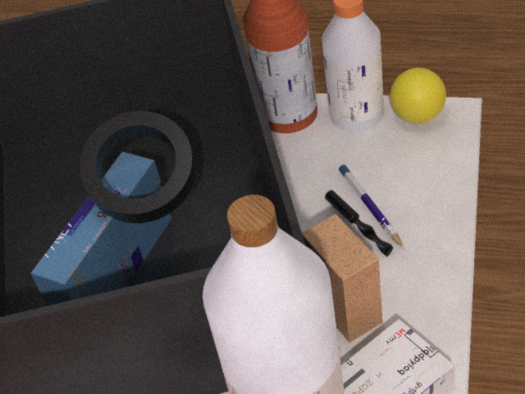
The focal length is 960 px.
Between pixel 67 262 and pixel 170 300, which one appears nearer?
pixel 170 300

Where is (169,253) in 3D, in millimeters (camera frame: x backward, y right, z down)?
(-988, -96, 58)

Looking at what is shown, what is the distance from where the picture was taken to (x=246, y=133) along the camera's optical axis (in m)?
1.094

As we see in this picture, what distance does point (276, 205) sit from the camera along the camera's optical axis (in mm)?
913

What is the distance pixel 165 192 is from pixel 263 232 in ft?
1.028

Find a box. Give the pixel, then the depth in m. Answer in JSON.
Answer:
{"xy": [349, 276], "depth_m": 0.822}

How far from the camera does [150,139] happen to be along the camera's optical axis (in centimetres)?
110.7

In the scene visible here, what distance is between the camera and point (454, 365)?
32.59 inches

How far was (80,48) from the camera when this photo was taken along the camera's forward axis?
1.049 m

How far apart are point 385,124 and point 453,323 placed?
27.7cm

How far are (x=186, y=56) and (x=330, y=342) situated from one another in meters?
0.509

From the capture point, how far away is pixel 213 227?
100.4cm

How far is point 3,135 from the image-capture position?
3.660 feet

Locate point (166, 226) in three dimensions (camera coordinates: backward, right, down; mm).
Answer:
(-1014, -101, 31)

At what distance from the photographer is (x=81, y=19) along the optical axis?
1.023 metres

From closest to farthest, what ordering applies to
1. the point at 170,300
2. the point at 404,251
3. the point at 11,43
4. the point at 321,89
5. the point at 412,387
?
1. the point at 170,300
2. the point at 412,387
3. the point at 404,251
4. the point at 11,43
5. the point at 321,89

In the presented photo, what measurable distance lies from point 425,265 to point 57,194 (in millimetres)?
412

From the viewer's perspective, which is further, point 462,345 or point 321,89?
point 321,89
